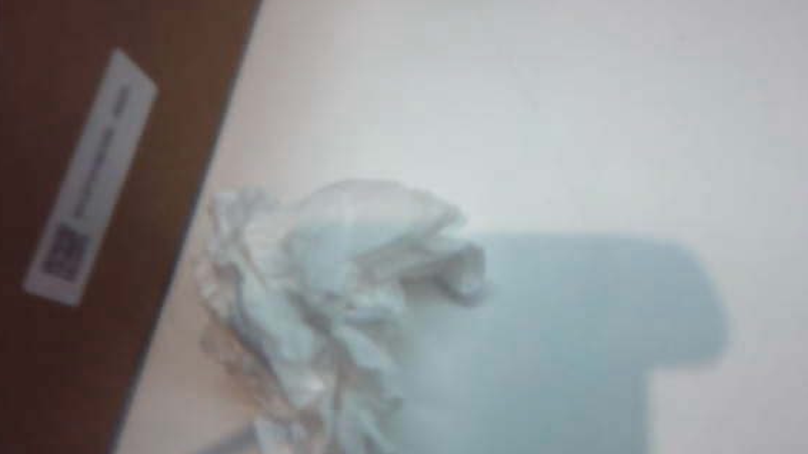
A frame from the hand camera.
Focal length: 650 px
What size is the white label along its longest edge? I need it in cm. about 4.3 cm
Can you tell how far the white label is from the camera? I need it in cm. about 11.0 cm
